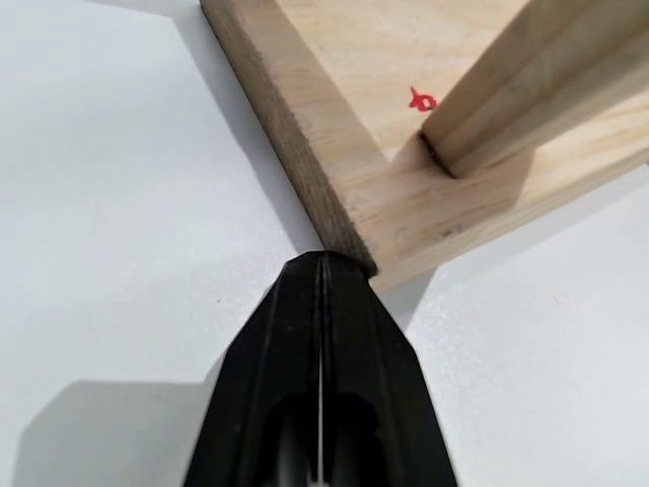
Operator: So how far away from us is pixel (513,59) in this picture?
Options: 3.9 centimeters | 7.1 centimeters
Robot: 7.1 centimeters
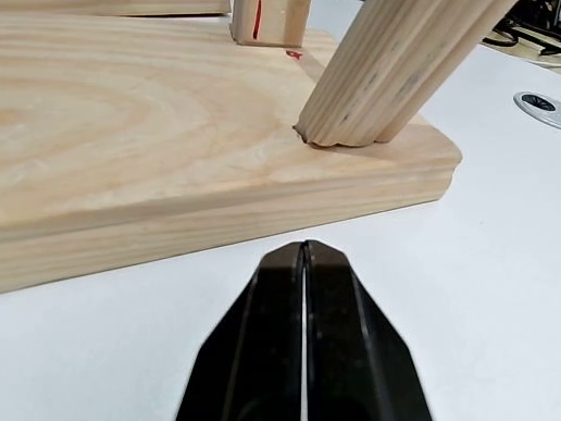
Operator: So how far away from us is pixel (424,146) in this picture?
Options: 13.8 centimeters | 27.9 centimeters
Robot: 13.8 centimeters
